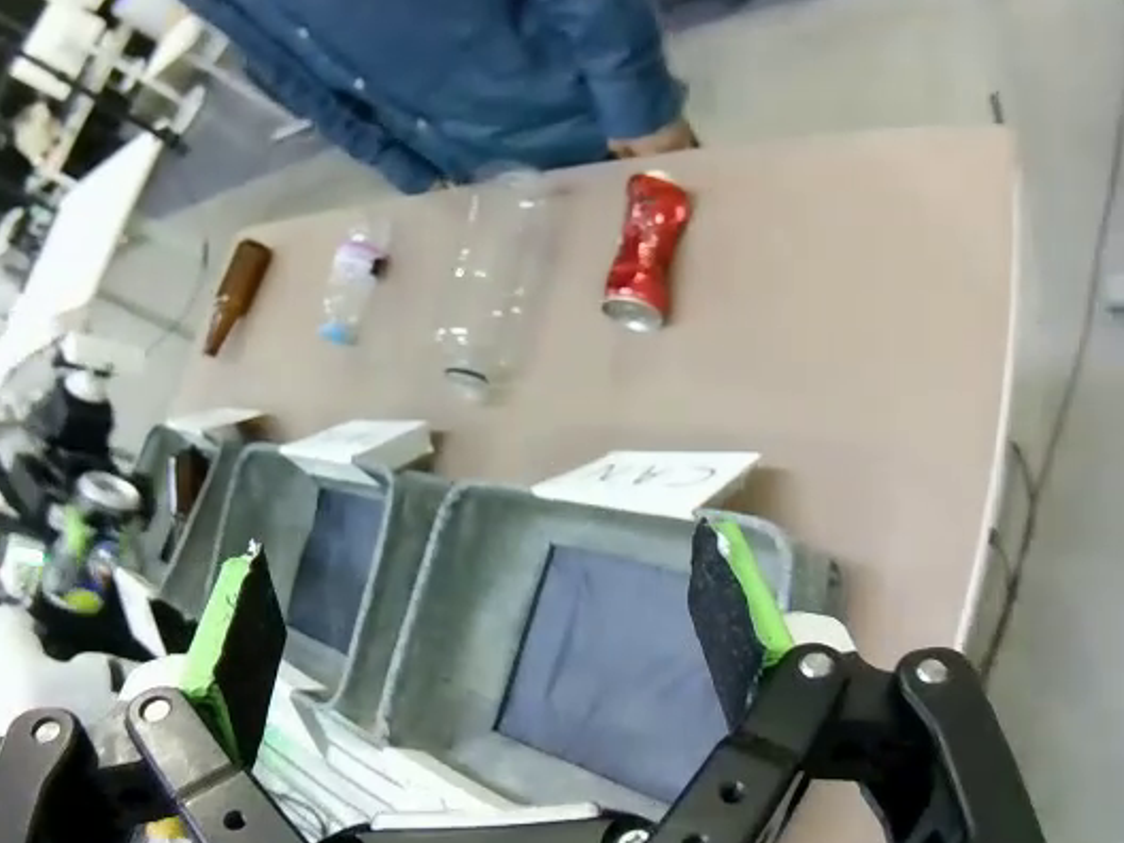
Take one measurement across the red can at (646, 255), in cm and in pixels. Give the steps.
Physical size ≈ 13.7 cm
Edges: (631, 329), (664, 173)
Size in pixels = sqrt((664 - 631)^2 + (329 - 173)^2) = 159 px
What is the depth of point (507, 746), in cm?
55.4
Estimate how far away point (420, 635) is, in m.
0.562
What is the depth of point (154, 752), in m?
0.085
